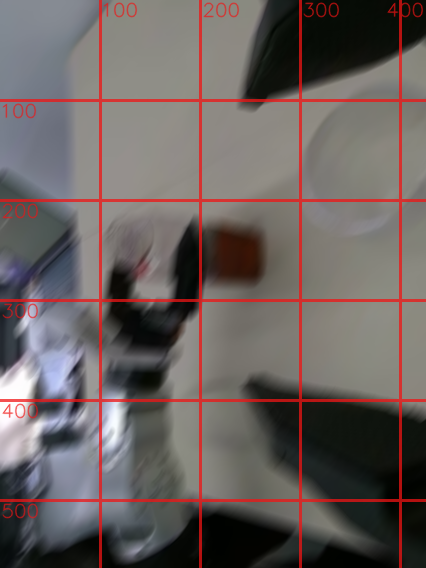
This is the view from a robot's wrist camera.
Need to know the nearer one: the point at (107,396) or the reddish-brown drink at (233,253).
the point at (107,396)

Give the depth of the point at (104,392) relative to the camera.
0.33 meters

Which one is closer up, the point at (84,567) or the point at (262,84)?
the point at (262,84)

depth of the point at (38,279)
1.20 meters

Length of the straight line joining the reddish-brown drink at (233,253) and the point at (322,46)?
0.31 meters

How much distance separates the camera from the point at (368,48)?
0.08 meters

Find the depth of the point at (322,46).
0.08 meters

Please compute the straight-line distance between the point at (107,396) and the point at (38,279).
0.97 meters

